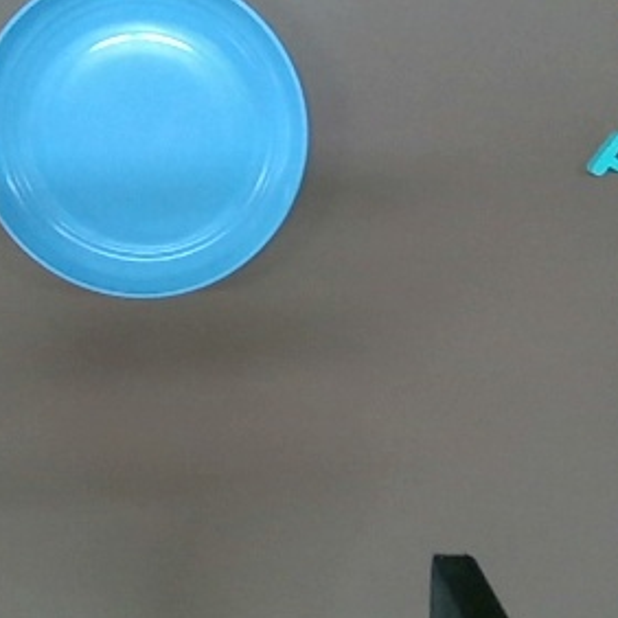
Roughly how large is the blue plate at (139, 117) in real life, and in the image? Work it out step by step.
Actual span ≈ 19.6 cm
Edge pixels: (20, 12), (257, 249)
Span in the image = √((257 − 20)² + (249 − 12)²) = 335 px
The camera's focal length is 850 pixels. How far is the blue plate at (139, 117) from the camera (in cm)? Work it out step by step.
Distance = focal length × actual span / span in the image = 850 × 19.6 / 335 = 49.7 cm
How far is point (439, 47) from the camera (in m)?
0.52
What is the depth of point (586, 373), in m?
0.59
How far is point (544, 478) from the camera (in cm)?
61.3
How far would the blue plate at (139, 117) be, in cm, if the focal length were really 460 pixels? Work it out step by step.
Distance = focal length × actual span / span in the image = 460 × 19.6 / 335 = 26.9 cm
